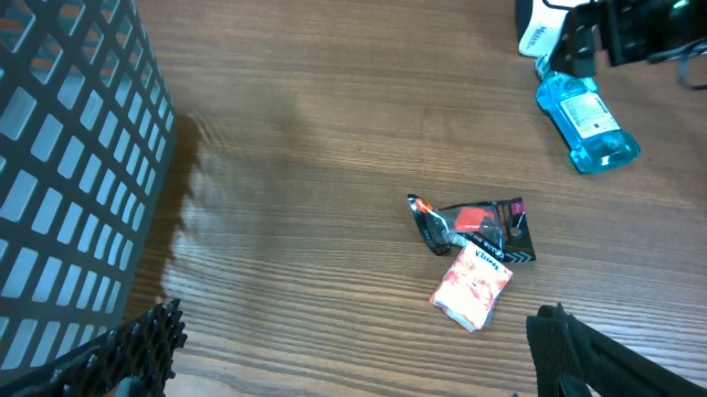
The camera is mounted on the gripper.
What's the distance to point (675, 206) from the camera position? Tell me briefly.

Depth: 44 cm.

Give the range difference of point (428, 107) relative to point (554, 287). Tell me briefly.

Something like 8 cm.

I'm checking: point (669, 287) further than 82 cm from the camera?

Nope

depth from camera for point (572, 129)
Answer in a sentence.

Its depth is about 43 cm.

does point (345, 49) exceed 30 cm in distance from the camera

Yep

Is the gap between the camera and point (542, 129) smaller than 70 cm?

Yep

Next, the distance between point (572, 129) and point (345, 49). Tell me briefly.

About 31 cm apart.

